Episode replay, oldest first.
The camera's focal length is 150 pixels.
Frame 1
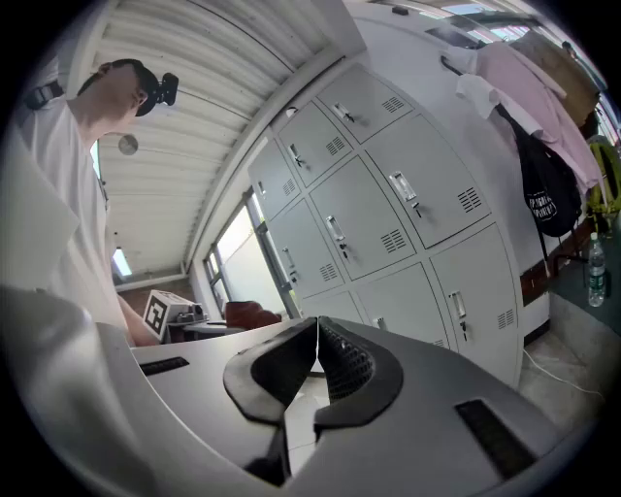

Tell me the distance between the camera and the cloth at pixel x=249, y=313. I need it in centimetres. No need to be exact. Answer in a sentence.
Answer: The cloth at pixel x=249, y=313 lies at roughly 21 centimetres from the camera.
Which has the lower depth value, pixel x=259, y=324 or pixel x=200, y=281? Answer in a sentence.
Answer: Comparing pixel x=259, y=324 and pixel x=200, y=281, the smaller distance from the camera belongs to pixel x=259, y=324.
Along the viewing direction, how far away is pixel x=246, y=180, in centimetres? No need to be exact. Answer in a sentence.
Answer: The scene depth at pixel x=246, y=180 is 211 centimetres.
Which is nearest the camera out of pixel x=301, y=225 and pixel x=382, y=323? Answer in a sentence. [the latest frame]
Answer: Weighing pixel x=301, y=225 against pixel x=382, y=323 for camera distance, the nearer is pixel x=382, y=323.
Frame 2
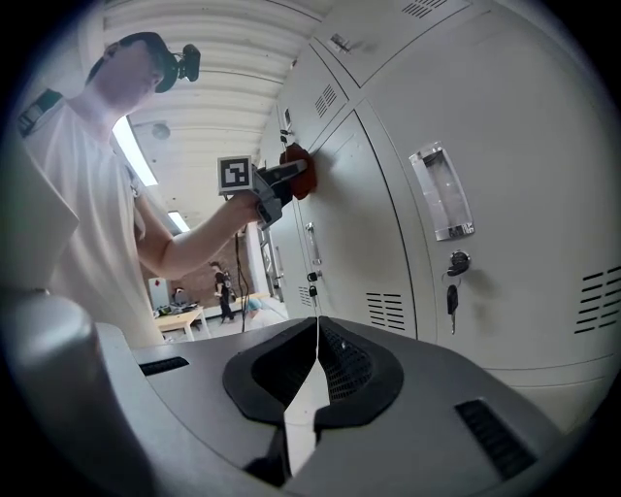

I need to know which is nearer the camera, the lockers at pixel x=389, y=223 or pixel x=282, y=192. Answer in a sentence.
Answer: Of pixel x=282, y=192 and the lockers at pixel x=389, y=223, the one nearer the lens is the lockers at pixel x=389, y=223.
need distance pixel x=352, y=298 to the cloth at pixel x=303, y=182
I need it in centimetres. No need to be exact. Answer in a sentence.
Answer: A string stretched from pixel x=352, y=298 to the cloth at pixel x=303, y=182 would measure 27 centimetres.
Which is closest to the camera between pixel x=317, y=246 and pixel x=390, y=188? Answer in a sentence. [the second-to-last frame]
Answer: Of pixel x=317, y=246 and pixel x=390, y=188, nearest the camera position is pixel x=390, y=188.
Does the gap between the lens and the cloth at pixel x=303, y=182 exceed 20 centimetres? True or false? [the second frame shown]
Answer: True.
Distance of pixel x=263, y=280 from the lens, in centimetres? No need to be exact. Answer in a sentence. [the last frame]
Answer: Pixel x=263, y=280 has a depth from the camera of 424 centimetres.
